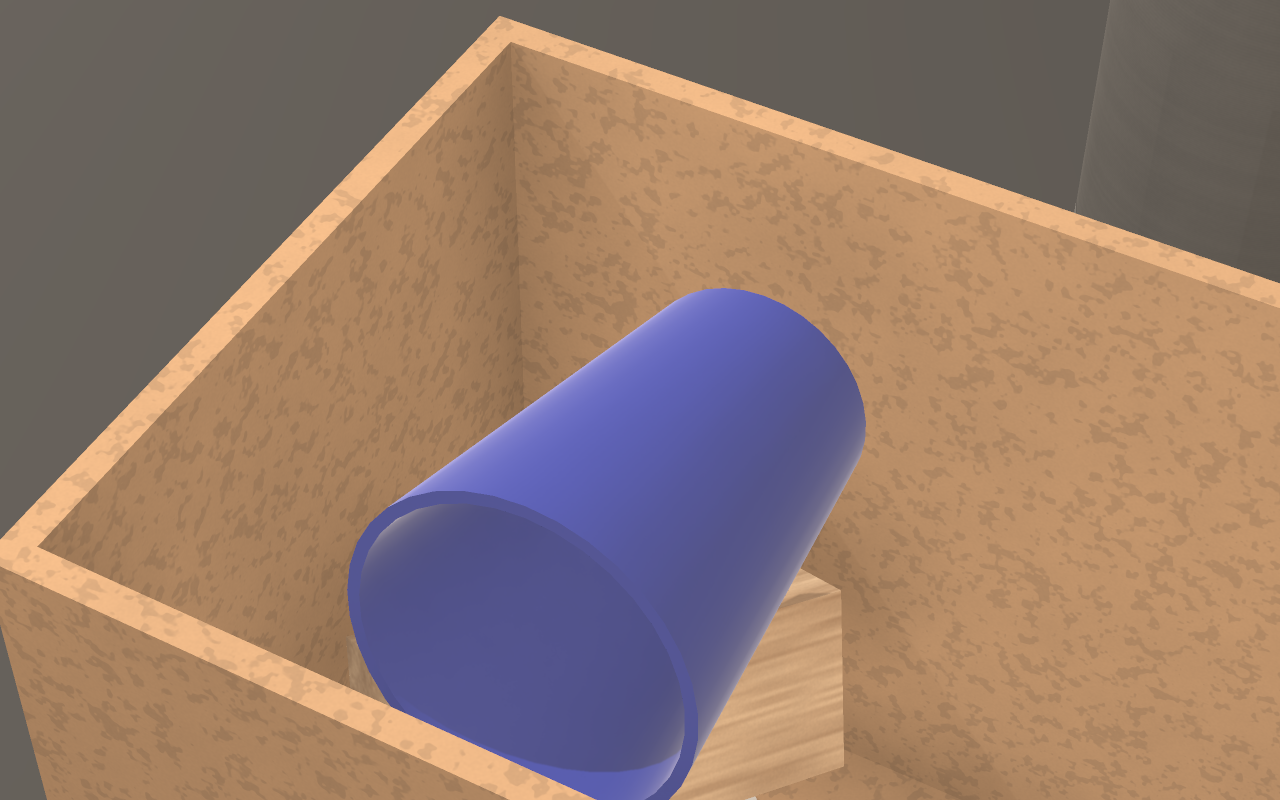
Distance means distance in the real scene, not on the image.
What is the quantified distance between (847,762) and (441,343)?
0.186 metres

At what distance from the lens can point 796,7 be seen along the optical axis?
998 millimetres

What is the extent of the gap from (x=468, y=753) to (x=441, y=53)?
1.765 ft

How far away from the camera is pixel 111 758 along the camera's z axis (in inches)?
21.22

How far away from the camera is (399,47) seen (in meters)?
0.979

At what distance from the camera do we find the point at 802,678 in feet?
2.143

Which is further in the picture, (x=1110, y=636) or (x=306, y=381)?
(x=1110, y=636)

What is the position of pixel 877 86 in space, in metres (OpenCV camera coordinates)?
(0.089, -0.117, 0.964)

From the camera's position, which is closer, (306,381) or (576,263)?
(306,381)

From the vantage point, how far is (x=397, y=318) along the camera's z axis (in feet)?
2.046

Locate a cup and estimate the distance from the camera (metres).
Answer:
[657, 499], 0.519 metres

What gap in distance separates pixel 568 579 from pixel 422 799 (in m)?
0.113

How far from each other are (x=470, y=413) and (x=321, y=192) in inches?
10.15

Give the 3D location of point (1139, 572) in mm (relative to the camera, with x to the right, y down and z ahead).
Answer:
(123, 43, 638)

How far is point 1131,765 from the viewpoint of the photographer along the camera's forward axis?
2.256 ft

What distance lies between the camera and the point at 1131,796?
0.696 metres

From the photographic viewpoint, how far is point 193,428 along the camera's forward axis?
55.2 centimetres

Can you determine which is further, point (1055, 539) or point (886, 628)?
point (886, 628)
